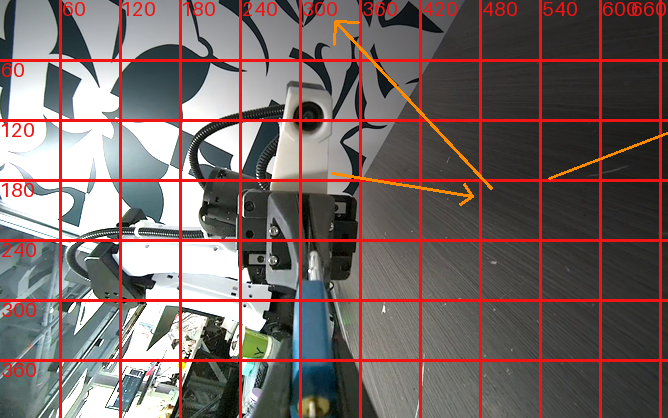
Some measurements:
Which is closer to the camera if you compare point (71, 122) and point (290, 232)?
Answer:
point (290, 232)
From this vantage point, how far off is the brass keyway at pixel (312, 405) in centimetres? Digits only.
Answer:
6.1
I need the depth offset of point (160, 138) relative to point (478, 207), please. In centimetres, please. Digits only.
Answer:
24.6
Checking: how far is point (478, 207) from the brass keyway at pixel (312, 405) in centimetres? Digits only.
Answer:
32.7
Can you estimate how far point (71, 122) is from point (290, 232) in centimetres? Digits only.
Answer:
72.3
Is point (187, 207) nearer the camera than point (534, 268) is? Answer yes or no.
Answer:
no
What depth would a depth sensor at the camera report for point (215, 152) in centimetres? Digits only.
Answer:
61.5
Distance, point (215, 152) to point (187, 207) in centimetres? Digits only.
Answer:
17.0
